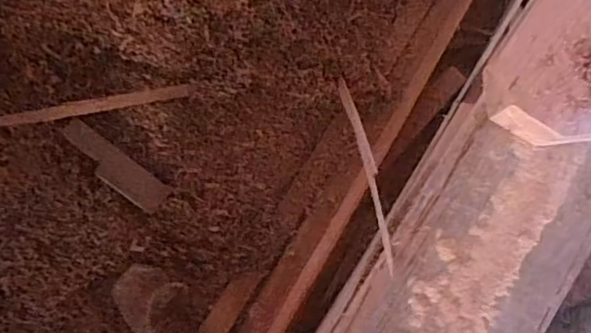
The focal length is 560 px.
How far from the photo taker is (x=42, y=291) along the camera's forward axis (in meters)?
0.70

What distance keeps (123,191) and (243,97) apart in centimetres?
20.5

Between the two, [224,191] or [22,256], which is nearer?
[22,256]

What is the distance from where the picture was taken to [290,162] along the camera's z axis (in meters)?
0.80

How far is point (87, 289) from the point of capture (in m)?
0.72

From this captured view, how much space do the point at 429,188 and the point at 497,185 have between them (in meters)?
0.05

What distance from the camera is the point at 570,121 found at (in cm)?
41.4

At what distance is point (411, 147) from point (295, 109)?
204 mm

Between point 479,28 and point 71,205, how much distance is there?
0.71 meters

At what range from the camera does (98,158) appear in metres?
0.72

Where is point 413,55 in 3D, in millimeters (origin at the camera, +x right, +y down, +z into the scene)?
(182, -172, 872)

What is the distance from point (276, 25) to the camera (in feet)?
2.55

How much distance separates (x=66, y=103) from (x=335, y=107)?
14.30 inches

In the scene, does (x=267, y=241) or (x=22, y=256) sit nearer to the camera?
(x=22, y=256)

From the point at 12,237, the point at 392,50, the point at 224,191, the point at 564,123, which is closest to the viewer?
the point at 564,123

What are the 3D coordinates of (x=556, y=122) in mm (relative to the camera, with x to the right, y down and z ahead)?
(191, -32, 415)

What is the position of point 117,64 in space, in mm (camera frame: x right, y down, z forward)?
(-234, -133, 730)

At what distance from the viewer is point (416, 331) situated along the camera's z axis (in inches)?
17.30

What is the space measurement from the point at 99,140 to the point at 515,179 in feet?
1.67

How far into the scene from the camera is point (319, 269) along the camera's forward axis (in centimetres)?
79.7

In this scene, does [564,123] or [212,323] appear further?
[212,323]

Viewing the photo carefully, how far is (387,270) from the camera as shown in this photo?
0.45 metres

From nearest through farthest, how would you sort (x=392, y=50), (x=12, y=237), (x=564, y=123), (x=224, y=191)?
(x=564, y=123) < (x=12, y=237) < (x=224, y=191) < (x=392, y=50)
